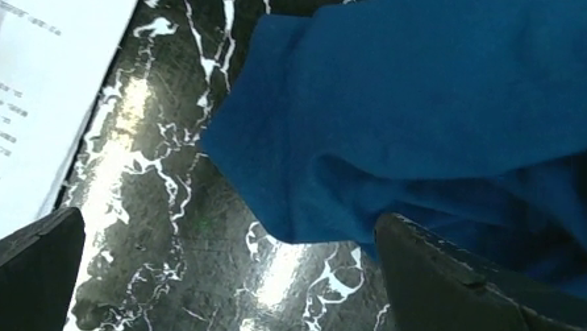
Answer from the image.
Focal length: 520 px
Q: Sideways distance, fingertips to the cloth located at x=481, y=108? Reply in plain English.
A: Compared with the fingertips, the cloth sits off to the side by 110 millimeters to the right.
Q: Suppose you drive the end effector forward by 200 millimeters. Would you still come up short of the cloth? Reply YES or NO.
A: NO
